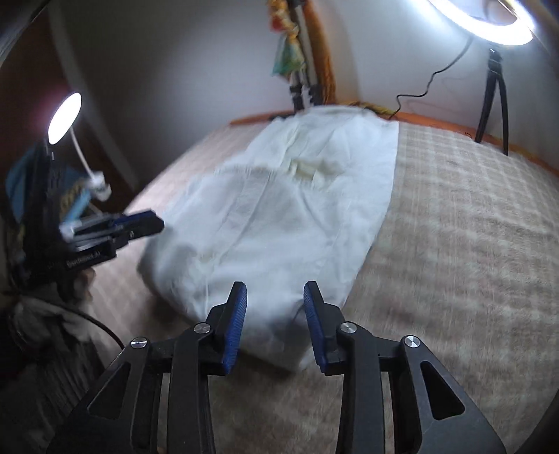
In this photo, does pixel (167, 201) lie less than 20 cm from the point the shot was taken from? No
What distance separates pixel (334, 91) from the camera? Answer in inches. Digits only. 14.7
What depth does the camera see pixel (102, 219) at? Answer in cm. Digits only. 19.2
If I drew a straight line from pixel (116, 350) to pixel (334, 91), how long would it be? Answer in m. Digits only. 0.567
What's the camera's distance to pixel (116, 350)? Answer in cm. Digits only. 16.1
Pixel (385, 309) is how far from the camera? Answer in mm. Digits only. 129
